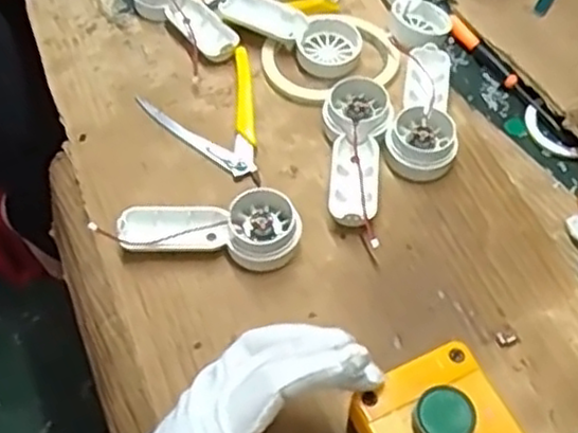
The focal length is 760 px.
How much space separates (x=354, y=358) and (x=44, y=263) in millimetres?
894

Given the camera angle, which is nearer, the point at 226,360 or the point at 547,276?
the point at 226,360

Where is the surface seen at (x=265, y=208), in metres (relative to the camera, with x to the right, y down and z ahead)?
(-0.015, -0.005, 0.484)

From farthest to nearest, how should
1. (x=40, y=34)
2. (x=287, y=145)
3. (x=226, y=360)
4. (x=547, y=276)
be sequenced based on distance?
(x=40, y=34), (x=287, y=145), (x=547, y=276), (x=226, y=360)

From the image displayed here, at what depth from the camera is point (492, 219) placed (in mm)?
497

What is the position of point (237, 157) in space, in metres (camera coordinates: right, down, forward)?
(-0.035, -0.041, 0.525)

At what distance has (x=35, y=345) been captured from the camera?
117.8cm

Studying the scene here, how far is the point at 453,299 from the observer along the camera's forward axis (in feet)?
1.521

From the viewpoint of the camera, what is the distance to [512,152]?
531mm

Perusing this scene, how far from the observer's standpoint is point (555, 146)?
0.537 meters

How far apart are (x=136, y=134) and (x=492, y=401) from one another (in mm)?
307

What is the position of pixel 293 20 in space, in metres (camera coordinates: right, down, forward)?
(0.004, -0.150, 0.577)

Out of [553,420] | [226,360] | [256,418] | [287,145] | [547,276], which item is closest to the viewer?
[256,418]

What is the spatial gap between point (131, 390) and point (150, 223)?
104 mm

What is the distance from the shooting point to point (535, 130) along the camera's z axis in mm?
546

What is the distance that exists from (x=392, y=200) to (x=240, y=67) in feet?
0.522

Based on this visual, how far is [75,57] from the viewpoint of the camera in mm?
574

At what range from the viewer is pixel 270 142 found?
53.7 centimetres

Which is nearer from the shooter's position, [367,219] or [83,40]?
[367,219]

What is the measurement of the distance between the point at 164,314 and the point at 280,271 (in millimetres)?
75

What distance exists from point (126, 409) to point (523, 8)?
1.395 feet

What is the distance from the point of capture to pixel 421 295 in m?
0.466

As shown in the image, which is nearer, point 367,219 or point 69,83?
point 367,219
